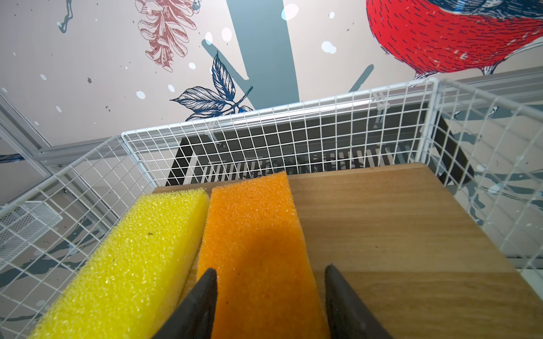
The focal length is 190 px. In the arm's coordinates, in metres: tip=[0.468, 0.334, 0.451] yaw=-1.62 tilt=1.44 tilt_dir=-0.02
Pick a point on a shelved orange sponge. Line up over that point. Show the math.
Shelved orange sponge: pixel (255, 229)
Spot straight below the gripper: (271, 283)
Gap right in the image ≈ -0.010 m
Gap up in the image ≈ 0.033 m
Image right, in the arm's axes = (cos(yaw), sin(yaw)) = (cos(-1.62), sin(-1.62)) = (-0.049, -0.999)
Image up, in the arm's axes = (-sin(yaw), cos(yaw)) = (0.999, -0.049)
Move = gap right × image right + gap up × image up = -0.010 × (-0.049, -0.999) + 0.033 × (0.999, -0.049) = (0.033, 0.008) m
New position = tip + move = (0.468, 0.334) + (0.033, 0.008) = (0.501, 0.342) m
Length of the move = √(0.033² + 0.008²) = 0.034 m
Already lined up (within 0.02 m)? 0.034 ≥ 0.02, so no
